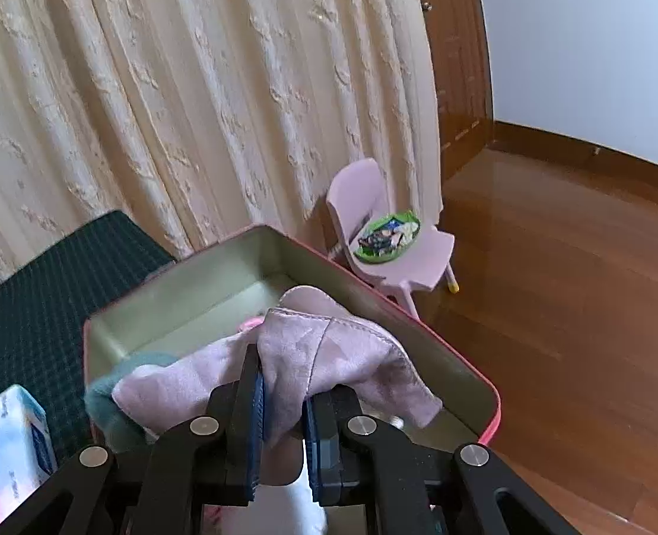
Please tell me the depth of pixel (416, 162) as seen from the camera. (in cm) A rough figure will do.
About 130 centimetres.
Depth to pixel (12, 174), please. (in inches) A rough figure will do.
It's about 20 inches away.
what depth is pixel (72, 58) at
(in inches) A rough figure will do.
Its depth is about 19 inches.
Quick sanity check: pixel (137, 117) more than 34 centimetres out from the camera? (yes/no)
Yes.
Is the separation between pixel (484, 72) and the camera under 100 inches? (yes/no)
Yes.
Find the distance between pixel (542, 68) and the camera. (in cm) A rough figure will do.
Maybe 166 centimetres.
